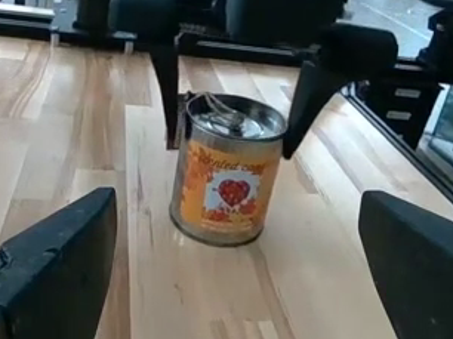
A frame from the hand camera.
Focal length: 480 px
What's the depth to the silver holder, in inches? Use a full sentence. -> From where the picture was taken, the silver holder is about 13.1 inches away.
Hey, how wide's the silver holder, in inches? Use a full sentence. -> From the image, the width of the silver holder is estimated at 2.9 inches.
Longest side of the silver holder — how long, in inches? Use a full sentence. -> A ruler laid along the silver holder would read about 4.5 inches.
